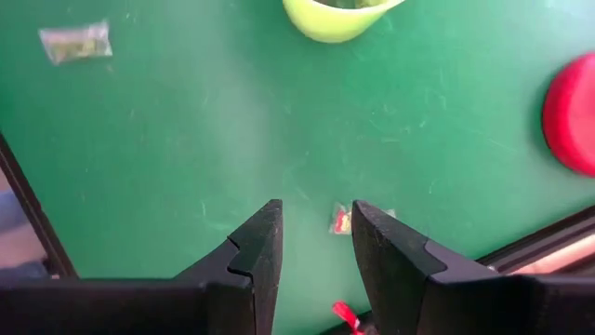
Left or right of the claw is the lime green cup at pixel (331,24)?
right
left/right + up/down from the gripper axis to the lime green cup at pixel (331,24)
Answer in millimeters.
right: 22 and up: 79
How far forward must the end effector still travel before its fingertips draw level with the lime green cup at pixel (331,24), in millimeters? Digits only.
206
